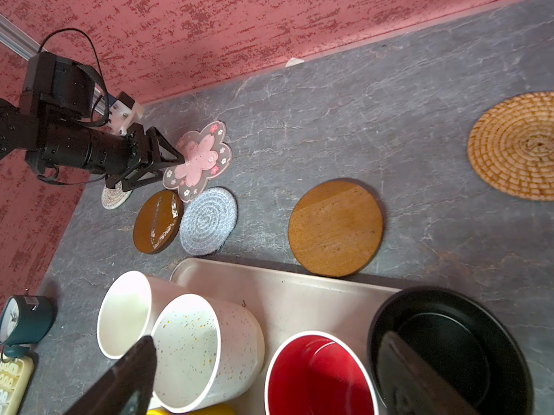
**Question:** How far are the fingers' ends from the speckled white cup at pixel <191, 348>? (in cm)
**Answer:** 25.7 cm, roughly.

**Question:** How far are the fingers' ends from the rattan round? (in cm)
**Answer:** 31.9 cm, roughly.

**Question:** How far are the fingers' ends from the black cup at pixel <470, 340>? (in cm)
**Answer:** 21.7 cm, roughly.

**Question:** How far are the fingers' ends from the red-lined cup at pixel <317, 390>? (in cm)
**Answer:** 21.0 cm, roughly.

